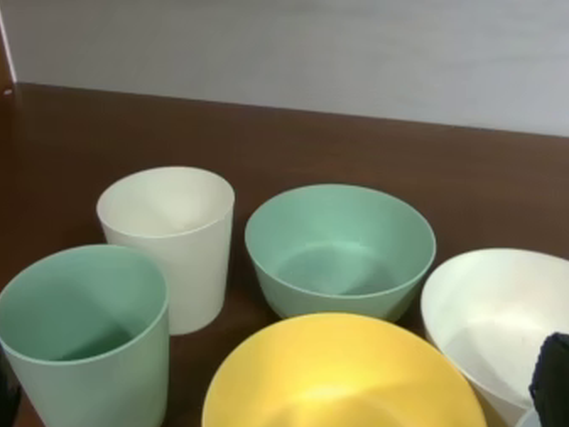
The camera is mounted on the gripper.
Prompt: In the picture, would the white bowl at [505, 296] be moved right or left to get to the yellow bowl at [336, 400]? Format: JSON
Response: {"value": "left"}

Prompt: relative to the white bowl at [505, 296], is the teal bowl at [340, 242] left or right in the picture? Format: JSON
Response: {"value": "left"}

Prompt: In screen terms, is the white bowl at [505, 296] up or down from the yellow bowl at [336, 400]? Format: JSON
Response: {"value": "up"}

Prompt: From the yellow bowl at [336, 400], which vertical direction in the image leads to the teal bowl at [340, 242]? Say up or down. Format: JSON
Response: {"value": "up"}

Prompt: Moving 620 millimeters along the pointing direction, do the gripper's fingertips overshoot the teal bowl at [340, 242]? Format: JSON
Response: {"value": true}

